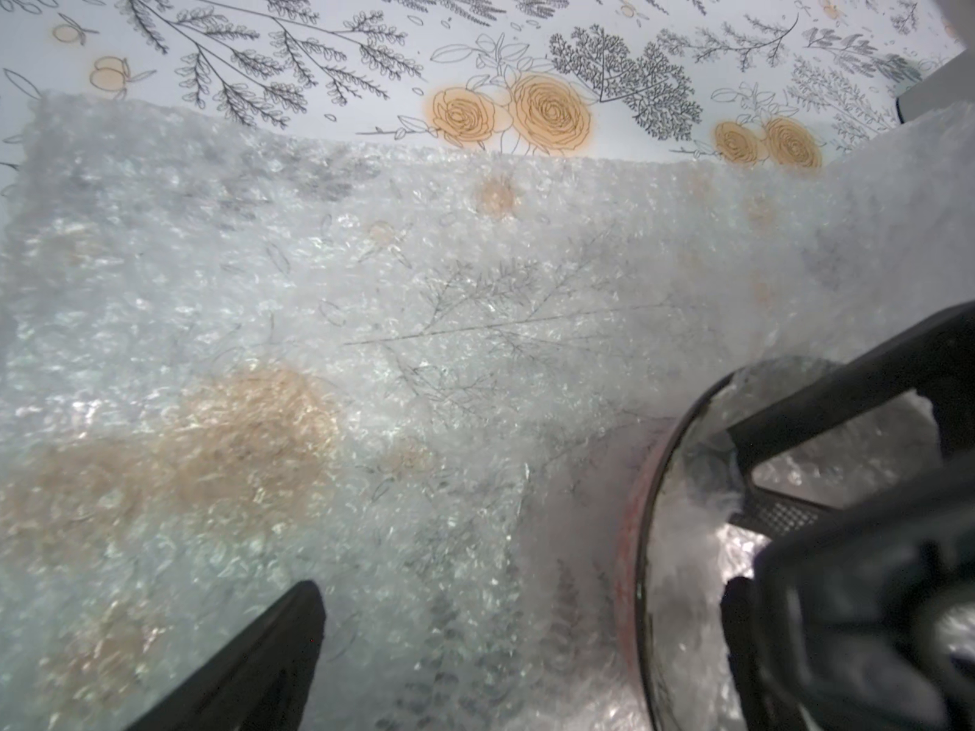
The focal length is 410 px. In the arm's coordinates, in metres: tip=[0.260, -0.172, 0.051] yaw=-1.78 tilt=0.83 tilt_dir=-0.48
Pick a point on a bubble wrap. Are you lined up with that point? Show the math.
Bubble wrap: at (347, 367)
Going straight down, the gripper lands at: (484, 574)
Offset right in the picture ≈ -0.047 m
Offset up in the picture ≈ 0.058 m
Picture right, in the arm's axes = (cos(yaw), sin(yaw)) = (cos(-1.78), sin(-1.78)) = (-0.208, -0.978)
Picture up, in the arm's axes = (-sin(yaw), cos(yaw)) = (0.978, -0.208)
Move = offset right × picture right + offset up × picture up = -0.047 × (-0.208, -0.978) + 0.058 × (0.978, -0.208) = (0.067, 0.034) m
Target = tip + move = (0.260, -0.172) + (0.067, 0.034) = (0.327, -0.138) m
Distance to move = √(0.067² + 0.034²) = 0.075 m
Lined up (within 0.02 m)? 0.075 ≥ 0.02, so no
